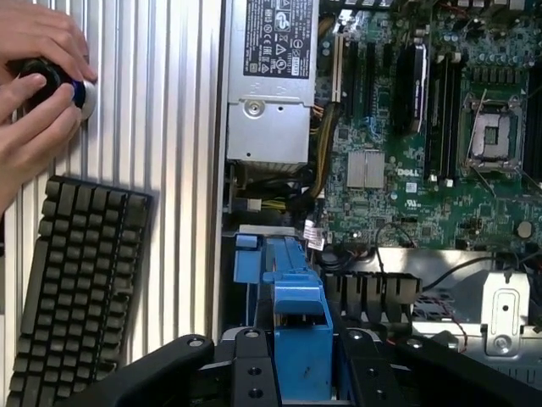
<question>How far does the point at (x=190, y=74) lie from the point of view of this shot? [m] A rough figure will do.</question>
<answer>0.42 m.</answer>
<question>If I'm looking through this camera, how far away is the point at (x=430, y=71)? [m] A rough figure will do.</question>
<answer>0.40 m.</answer>
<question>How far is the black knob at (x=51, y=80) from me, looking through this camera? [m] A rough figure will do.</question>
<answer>0.37 m.</answer>
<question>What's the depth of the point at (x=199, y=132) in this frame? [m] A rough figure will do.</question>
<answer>0.43 m.</answer>
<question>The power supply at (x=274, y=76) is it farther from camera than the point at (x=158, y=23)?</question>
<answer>No.</answer>
